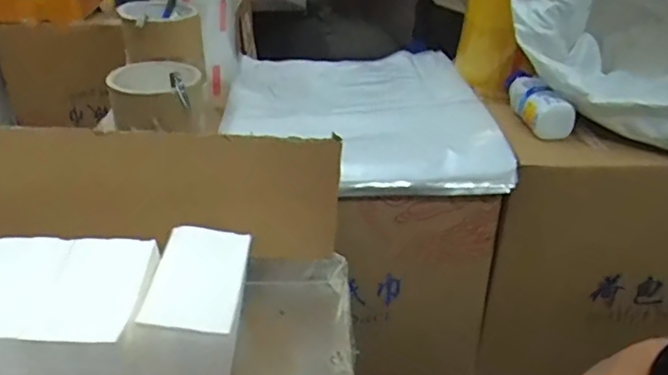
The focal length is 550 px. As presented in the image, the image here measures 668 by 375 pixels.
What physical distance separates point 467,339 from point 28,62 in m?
1.031

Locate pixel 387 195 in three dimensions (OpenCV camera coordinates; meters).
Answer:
(0.061, 0.009, 0.625)

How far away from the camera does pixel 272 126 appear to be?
0.685 metres

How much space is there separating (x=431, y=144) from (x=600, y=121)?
0.195 meters

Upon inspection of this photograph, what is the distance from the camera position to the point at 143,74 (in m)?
0.613

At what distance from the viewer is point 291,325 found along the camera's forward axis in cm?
50.2

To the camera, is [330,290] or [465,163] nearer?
[330,290]

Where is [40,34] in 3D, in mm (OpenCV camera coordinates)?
(-594, -311, 1114)

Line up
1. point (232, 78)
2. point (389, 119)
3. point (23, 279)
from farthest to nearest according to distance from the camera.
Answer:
point (232, 78) → point (389, 119) → point (23, 279)

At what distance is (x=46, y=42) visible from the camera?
1.127 m

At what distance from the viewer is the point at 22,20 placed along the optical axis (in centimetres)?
110.4

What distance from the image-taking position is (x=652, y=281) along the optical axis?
69.7 cm

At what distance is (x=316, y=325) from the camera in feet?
1.652

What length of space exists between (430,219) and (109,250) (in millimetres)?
362

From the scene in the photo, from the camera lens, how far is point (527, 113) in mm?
670

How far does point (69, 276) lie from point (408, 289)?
42.1 centimetres

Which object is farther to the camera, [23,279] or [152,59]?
[152,59]

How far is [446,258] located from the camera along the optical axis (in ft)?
2.260

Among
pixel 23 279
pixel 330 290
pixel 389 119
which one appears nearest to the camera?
pixel 23 279

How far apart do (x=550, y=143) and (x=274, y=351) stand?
0.403m

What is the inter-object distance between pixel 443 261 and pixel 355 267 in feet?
0.363

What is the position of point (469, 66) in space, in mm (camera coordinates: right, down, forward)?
(210, -187, 850)

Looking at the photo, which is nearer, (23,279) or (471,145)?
(23,279)
